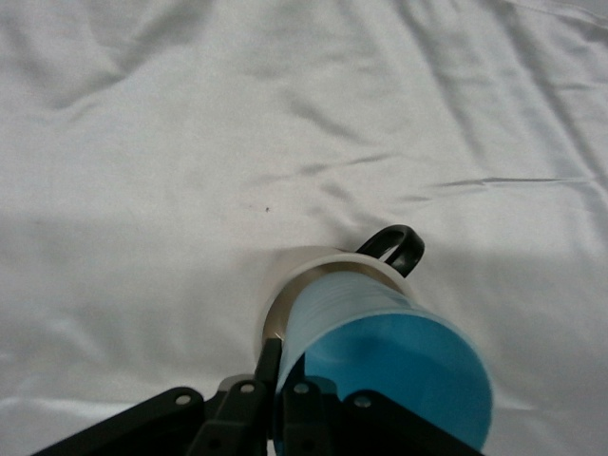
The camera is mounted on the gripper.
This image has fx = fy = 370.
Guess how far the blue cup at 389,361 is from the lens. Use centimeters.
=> ~18.8 cm.
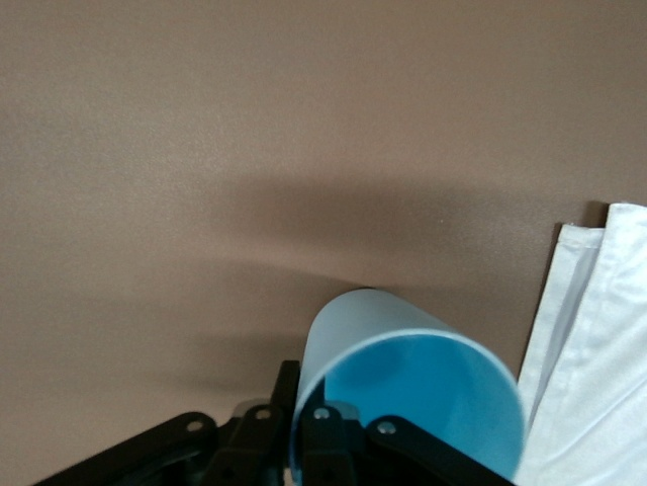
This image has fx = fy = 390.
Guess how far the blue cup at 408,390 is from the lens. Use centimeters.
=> ~19.7 cm.
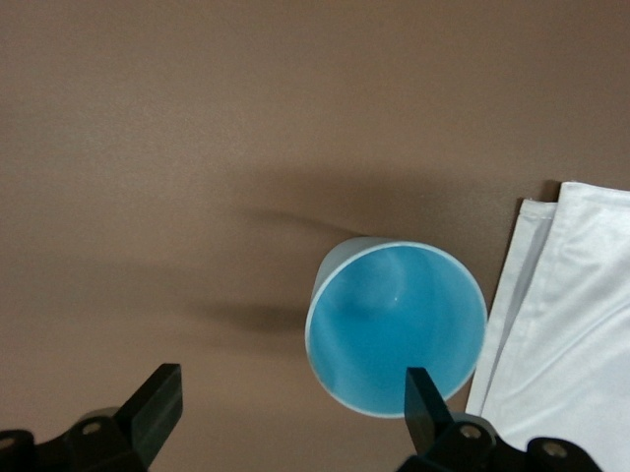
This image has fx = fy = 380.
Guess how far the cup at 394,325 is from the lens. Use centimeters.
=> ~22.5 cm.
